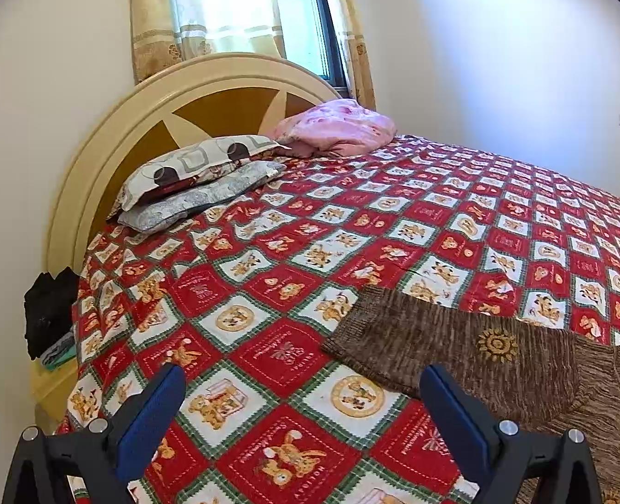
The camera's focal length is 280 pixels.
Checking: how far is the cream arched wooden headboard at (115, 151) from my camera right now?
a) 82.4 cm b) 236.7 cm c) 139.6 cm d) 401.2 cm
a
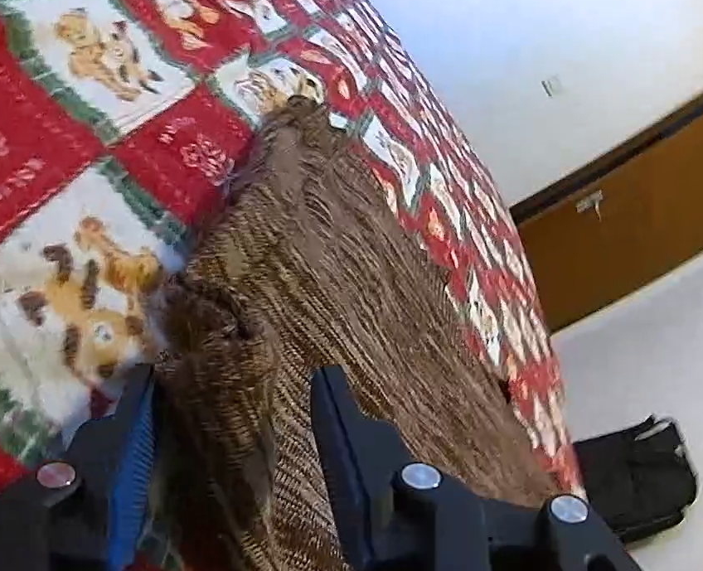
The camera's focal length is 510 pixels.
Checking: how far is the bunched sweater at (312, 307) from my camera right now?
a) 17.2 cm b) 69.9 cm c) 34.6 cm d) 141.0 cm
a
